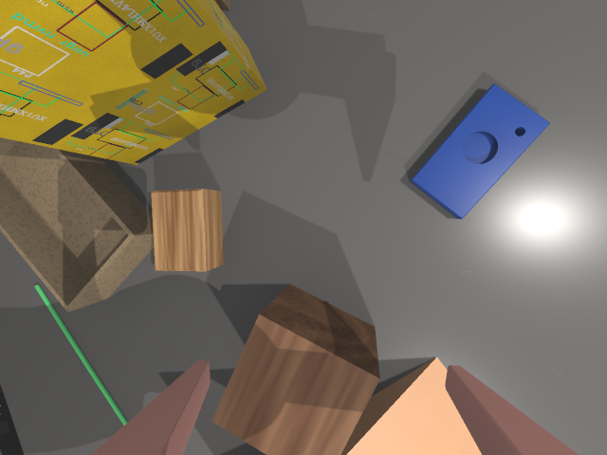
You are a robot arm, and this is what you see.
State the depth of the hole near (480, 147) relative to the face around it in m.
0.004
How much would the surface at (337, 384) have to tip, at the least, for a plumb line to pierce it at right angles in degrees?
0
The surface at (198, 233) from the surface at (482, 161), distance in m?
0.170
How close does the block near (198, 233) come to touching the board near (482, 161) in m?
0.123
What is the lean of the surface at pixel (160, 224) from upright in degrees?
90
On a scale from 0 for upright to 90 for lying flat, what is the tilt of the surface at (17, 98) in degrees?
0
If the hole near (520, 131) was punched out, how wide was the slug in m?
0.005
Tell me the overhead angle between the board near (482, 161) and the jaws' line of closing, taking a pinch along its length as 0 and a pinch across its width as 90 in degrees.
52
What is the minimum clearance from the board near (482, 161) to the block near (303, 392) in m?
0.083
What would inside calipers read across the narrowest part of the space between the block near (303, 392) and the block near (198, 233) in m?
0.047
